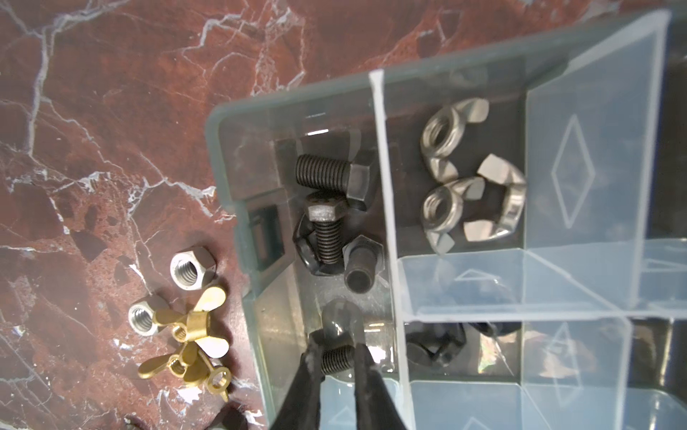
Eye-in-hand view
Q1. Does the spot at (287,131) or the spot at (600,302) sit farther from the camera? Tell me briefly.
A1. The spot at (287,131).

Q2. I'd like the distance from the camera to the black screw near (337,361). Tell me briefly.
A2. Close to 5.6 inches.

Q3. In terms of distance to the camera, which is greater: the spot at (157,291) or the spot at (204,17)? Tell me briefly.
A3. The spot at (157,291), by depth.

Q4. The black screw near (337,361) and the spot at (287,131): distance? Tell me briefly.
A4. It's about 4.9 inches.

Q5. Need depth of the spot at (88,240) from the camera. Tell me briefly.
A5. Depth: 7.1 inches.

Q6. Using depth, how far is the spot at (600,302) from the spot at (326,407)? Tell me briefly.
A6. Looks like 6.2 inches.

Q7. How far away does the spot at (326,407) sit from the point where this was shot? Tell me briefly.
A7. 6.5 inches or so.

